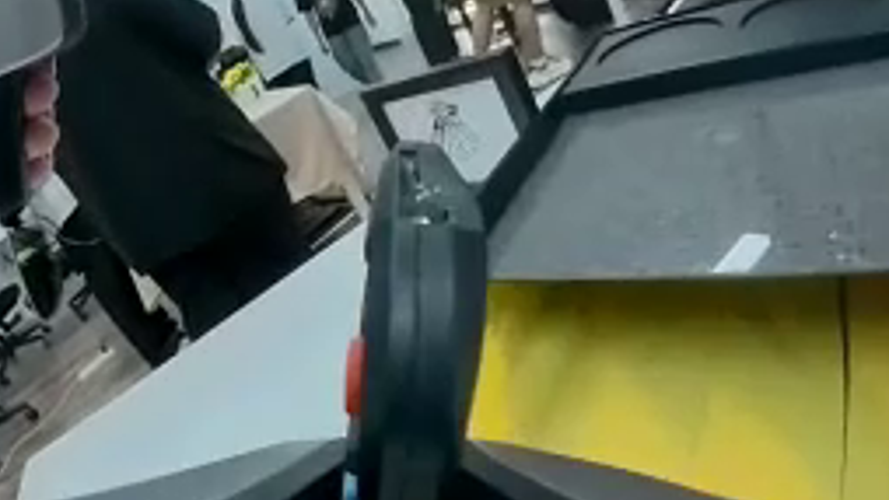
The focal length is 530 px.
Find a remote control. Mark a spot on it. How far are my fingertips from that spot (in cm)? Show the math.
Where the fingertips would meet: pixel (361, 436), depth: about 10.7 cm
Remote control: pixel (411, 340), depth: about 6.9 cm
Forward = object depth - fingertip depth = 6.9 - 10.7 = -3.8 cm
Right of the fingertips: about 0.9 cm
Down from the fingertips: about -3.3 cm
Straight-line distance = sqrt(forward^2 + right^2 + down^2) = sqrt((-3.8)^2 + 0.9^2 + (-3.3)^2) = 5.1 cm
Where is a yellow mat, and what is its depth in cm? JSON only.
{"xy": [785, 400], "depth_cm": 15.1}
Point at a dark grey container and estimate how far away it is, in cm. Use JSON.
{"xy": [768, 169], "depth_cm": 17.3}
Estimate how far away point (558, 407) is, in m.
0.204
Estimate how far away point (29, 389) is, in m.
2.806
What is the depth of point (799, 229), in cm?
14.1
